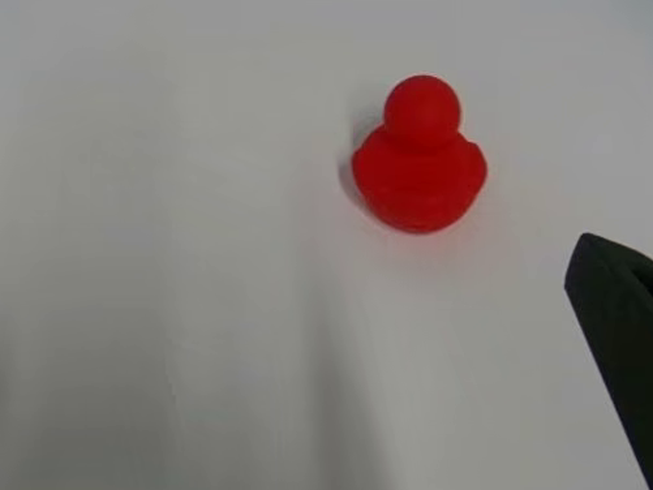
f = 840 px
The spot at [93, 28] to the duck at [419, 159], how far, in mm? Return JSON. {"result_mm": 174}
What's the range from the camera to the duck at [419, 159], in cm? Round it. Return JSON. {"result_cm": 29}
